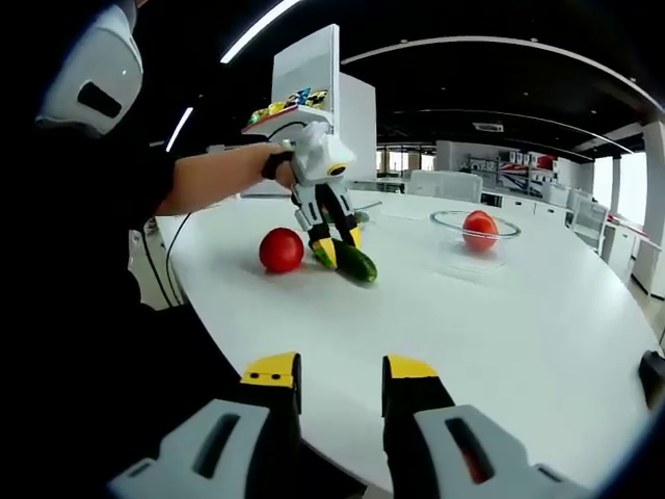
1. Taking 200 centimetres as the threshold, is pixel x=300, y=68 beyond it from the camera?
no
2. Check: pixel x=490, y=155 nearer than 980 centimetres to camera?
yes
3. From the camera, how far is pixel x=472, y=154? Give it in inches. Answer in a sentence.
The z-distance from the camera to pixel x=472, y=154 is 194.4 inches.
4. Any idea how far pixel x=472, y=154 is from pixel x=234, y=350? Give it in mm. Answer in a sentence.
From pixel x=472, y=154 to pixel x=234, y=350 it is 6607 millimetres.
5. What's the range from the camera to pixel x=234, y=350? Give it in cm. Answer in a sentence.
The distance between the lens and pixel x=234, y=350 is 17.4 centimetres.
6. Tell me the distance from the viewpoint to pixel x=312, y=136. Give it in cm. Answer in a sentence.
In camera coordinates, pixel x=312, y=136 has a depth of 25.6 centimetres.
